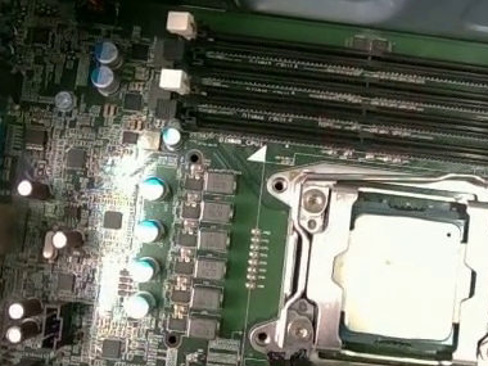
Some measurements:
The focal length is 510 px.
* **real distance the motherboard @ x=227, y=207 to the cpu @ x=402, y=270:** 6.6 cm
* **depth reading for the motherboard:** 18.2 cm
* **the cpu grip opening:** 4.9 cm
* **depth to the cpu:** 18.2 cm
